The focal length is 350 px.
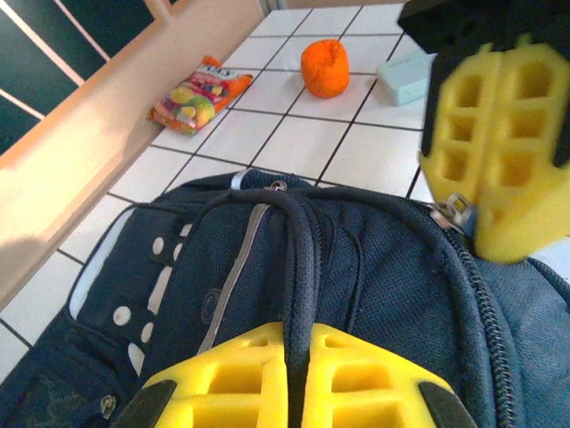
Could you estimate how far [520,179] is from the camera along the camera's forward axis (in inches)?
4.20

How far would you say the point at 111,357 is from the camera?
26.7cm

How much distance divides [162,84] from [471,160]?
1.896ft

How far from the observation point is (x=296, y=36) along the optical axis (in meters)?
0.62

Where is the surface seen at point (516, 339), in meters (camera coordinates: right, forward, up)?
(0.063, 0.094, -0.033)

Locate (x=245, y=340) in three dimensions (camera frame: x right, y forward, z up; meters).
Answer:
(-0.009, 0.080, -0.028)

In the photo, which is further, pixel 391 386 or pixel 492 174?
pixel 492 174

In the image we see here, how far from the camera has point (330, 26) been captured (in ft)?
1.99

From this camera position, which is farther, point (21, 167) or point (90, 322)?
point (21, 167)

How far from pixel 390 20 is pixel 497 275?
57.1cm

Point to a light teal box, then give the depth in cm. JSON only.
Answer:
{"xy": [406, 78], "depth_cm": 42.6}

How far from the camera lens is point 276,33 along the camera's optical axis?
651mm

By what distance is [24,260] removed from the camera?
1.528ft

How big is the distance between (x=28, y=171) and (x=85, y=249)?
0.13 metres

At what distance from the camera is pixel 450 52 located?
0.12m

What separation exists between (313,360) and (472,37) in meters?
0.12

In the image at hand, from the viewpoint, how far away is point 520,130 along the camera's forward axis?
105 millimetres
